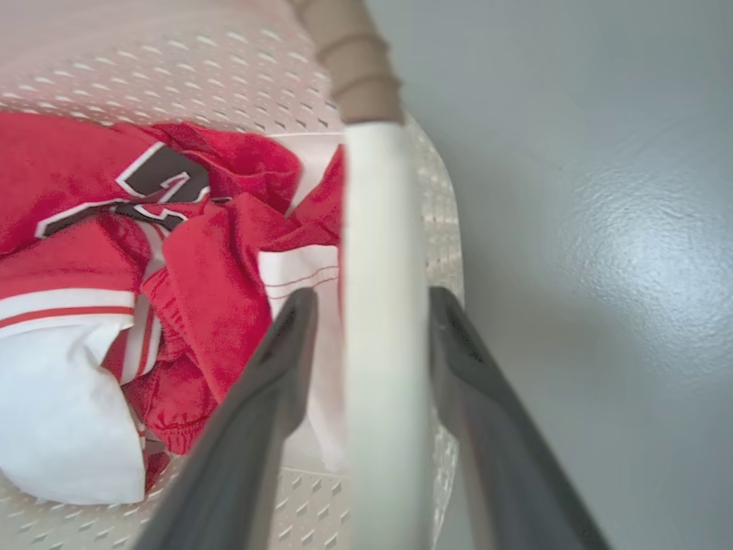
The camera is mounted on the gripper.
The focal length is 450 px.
(1) Does pixel <178, 251> or pixel <575, 453> sit farther from the camera?
A. pixel <178, 251>
B. pixel <575, 453>
Solution: B. pixel <575, 453>
(2) How far does pixel <663, 297> sit from pixel <424, 97>?
A. 138mm
B. 350mm
C. 220mm
D. 87mm
Solution: A. 138mm
(3) how far is pixel <575, 453> from pixel <685, 167> in real life
A. 134mm
B. 47mm
C. 28mm
D. 79mm
Solution: A. 134mm
